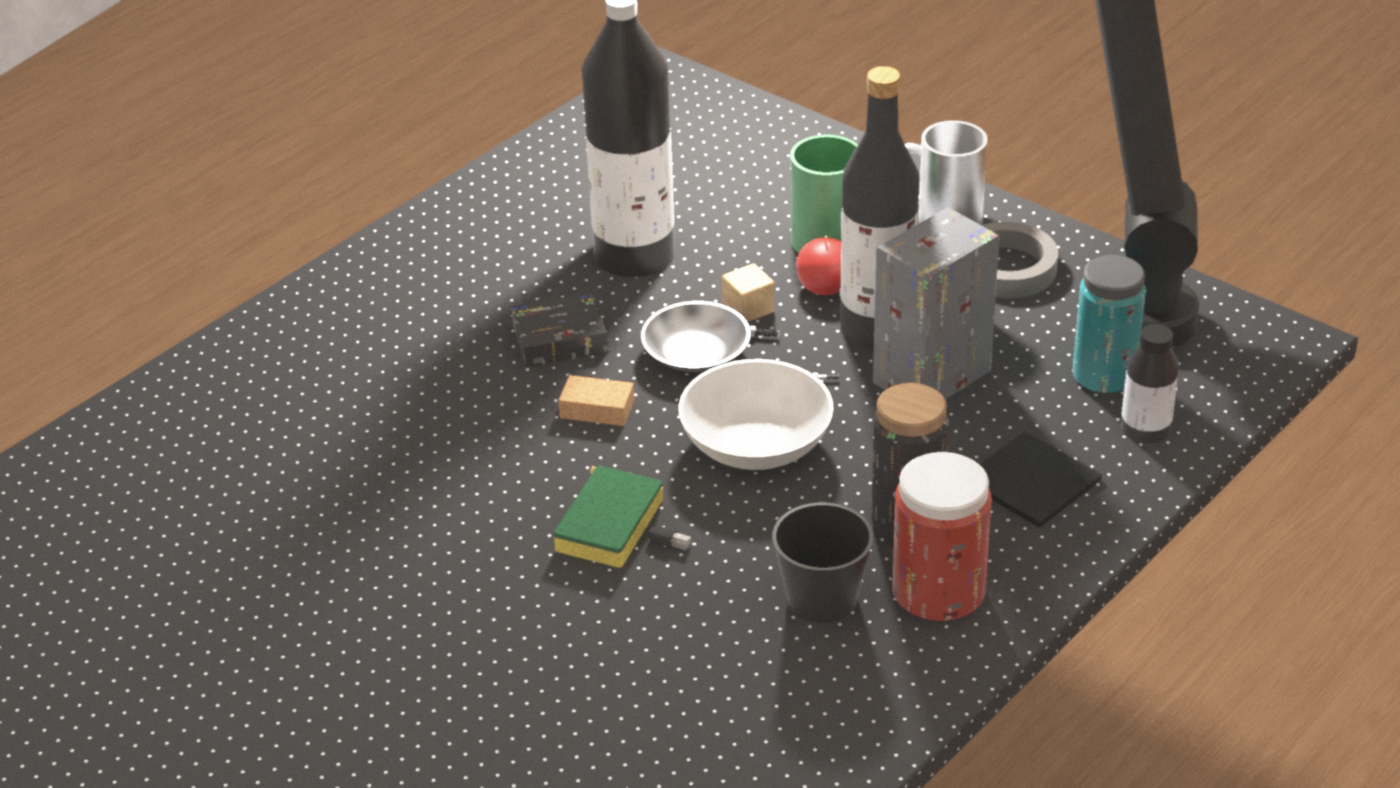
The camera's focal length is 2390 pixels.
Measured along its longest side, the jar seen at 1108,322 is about 0.14m.
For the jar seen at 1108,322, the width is 0.06m.
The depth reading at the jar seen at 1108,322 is 2.32m.
